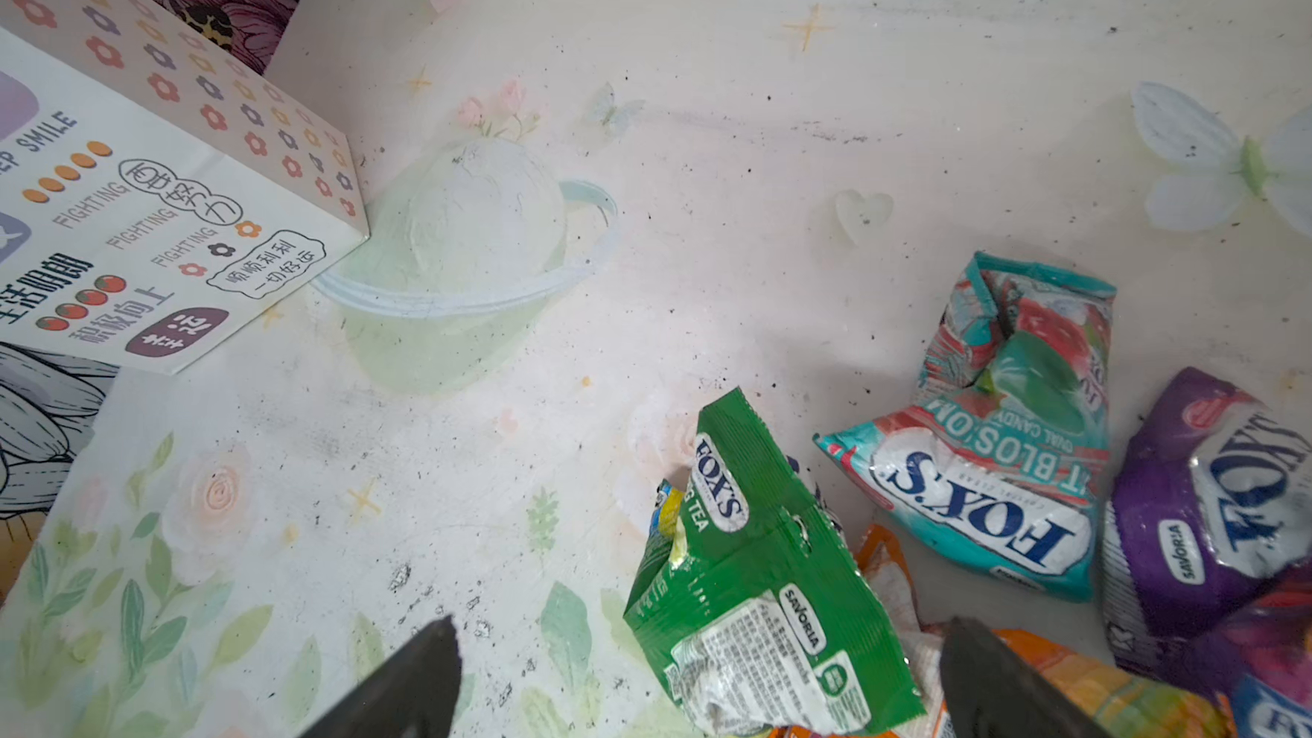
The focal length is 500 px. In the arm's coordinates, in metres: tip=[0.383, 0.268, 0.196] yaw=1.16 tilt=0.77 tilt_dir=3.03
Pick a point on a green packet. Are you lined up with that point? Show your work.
Green packet: pixel (762, 561)
Spot straight below the gripper: (766, 580)
Gap right in the picture ~ -0.001 m
Gap up in the picture ~ 0.005 m
Picture right, in the arm's axes = (cos(yaw), sin(yaw)) = (cos(1.16), sin(1.16)) = (0.399, 0.917)
Picture up, in the arm's axes = (-sin(yaw), cos(yaw)) = (-0.917, 0.399)
Move = gap right * picture right + gap up * picture up = -0.001 * (0.399, 0.917) + 0.005 * (-0.917, 0.399) = (-0.005, 0.001) m
Target = tip + move = (0.383, 0.268) + (-0.005, 0.001) = (0.378, 0.269) m
Distance to move = sqrt((-0.005)**2 + 0.001**2) = 0.005 m
Lined up (within 0.02 m)? 0.005 < 0.02, so yes
